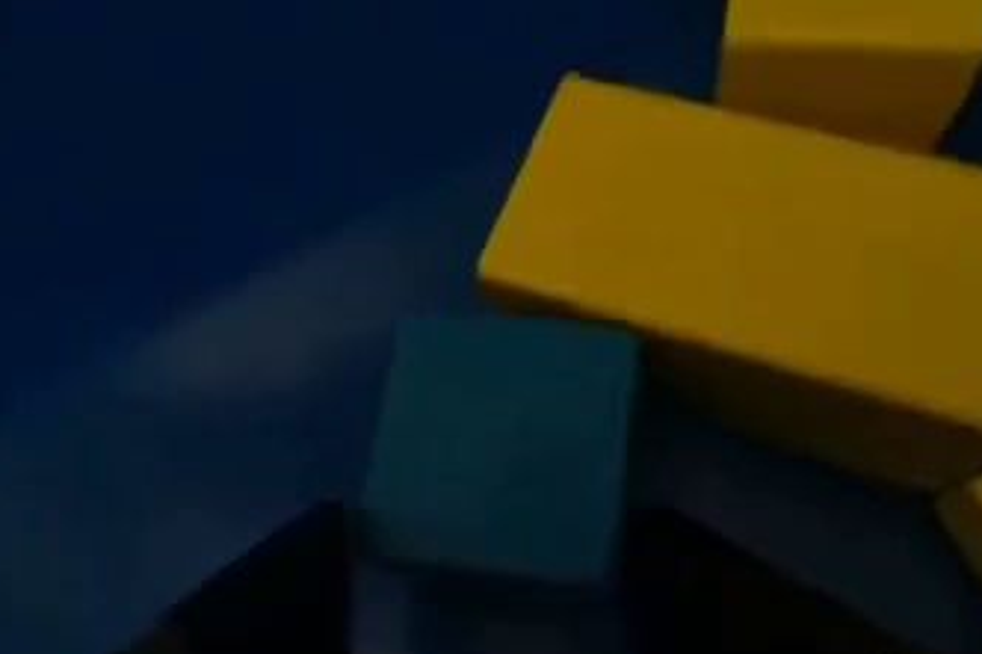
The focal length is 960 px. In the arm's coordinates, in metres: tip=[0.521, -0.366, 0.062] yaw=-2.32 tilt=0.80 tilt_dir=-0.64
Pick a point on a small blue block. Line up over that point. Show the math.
Small blue block: at (501, 448)
Going straight down, the gripper lands at: (490, 545)
Gap right in the picture ~ 0.002 m
Gap up in the picture ~ 0.008 m
Picture right, in the arm's axes = (cos(yaw), sin(yaw)) = (cos(-2.32), sin(-2.32)) = (-0.681, -0.732)
Picture up, in the arm's axes = (-sin(yaw), cos(yaw)) = (0.732, -0.681)
Move = gap right * picture right + gap up * picture up = 0.002 * (-0.681, -0.732) + 0.008 * (0.732, -0.681) = (0.004, -0.007) m
New position = tip + move = (0.521, -0.366) + (0.004, -0.007) = (0.525, -0.373) m
Distance to move = sqrt(0.004**2 + (-0.007)**2) = 0.008 m
Lined up already (within 0.02 m)? 0.008 < 0.02, so yes
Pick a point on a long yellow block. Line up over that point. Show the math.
Long yellow block: at (776, 276)
Going straight down, the gripper lands at: (490, 545)
Gap right in the picture ~ 0.030 m
Gap up in the picture ~ 0.021 m
Picture right, in the arm's axes = (cos(yaw), sin(yaw)) = (cos(-2.32), sin(-2.32)) = (-0.681, -0.732)
Picture up, in the arm's axes = (-sin(yaw), cos(yaw)) = (0.732, -0.681)
Move = gap right * picture right + gap up * picture up = 0.030 * (-0.681, -0.732) + 0.021 * (0.732, -0.681) = (-0.005, -0.036) m
New position = tip + move = (0.521, -0.366) + (-0.005, -0.036) = (0.516, -0.402) m
Distance to move = sqrt((-0.005)**2 + (-0.036)**2) = 0.036 m
Lined up already (within 0.02 m)? 0.036 >= 0.02, so no
